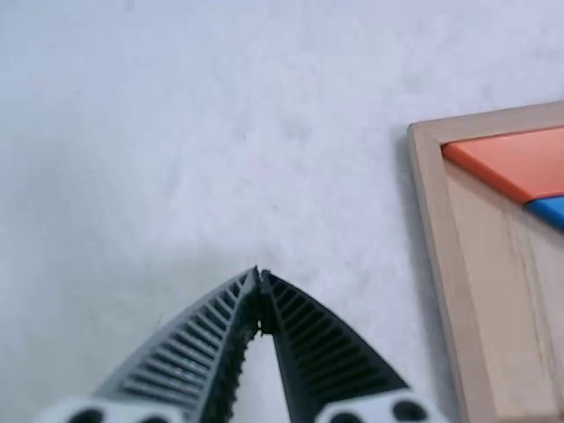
<question>At what distance from the camera does the spot at (472, 167) appear?</question>
<answer>0.145 meters</answer>
<question>Which of the two, the spot at (560, 249) or the spot at (225, 25), is further from the camera?</question>
<answer>the spot at (225, 25)</answer>
<question>Find the distance between the spot at (374, 109) and the camera.</question>
<answer>0.158 meters</answer>
<question>How far does the camera sit from the spot at (85, 127)?</question>
<answer>0.168 meters</answer>
<question>Can you tell how far the spot at (50, 143) is from the camera?</question>
<answer>0.168 meters</answer>
<question>Can you tell how far the spot at (192, 210) is from the camera?</question>
<answer>0.156 meters</answer>
